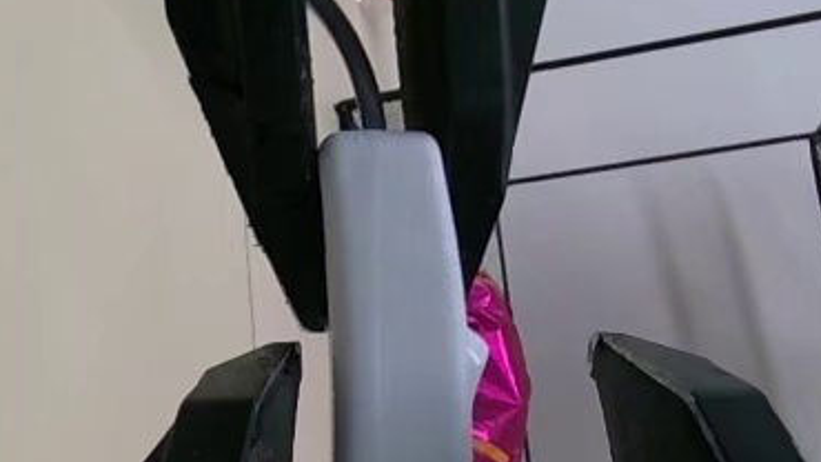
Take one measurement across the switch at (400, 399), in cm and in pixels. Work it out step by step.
Real size ≈ 1.3 cm
Edges: (333, 399), (471, 399)
Apparent size = 471 − 333 = 138 px
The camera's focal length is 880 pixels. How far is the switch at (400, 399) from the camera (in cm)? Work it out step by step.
Depth = focal length × real size / apparent size = 880 × 1.3 / 138 = 8.3 cm
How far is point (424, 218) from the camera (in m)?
0.089
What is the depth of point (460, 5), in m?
0.097
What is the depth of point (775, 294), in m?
0.640
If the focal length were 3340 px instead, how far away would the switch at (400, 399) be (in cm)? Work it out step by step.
Depth = focal length × real size / apparent size = 3340 × 1.3 / 138 = 31.5 cm
